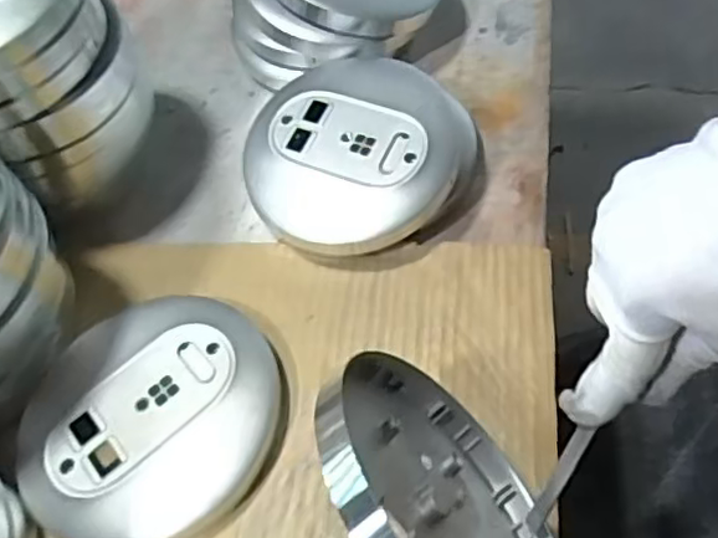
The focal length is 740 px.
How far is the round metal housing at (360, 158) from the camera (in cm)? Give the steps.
Endpoints: (243, 154), (479, 154)
True size ≈ 15.2 cm
Size in pixels = 479 − 243 = 236 px
Distance = focal length × true size ÷ size in pixels = 740 × 15.2 ÷ 236 = 47.7 cm
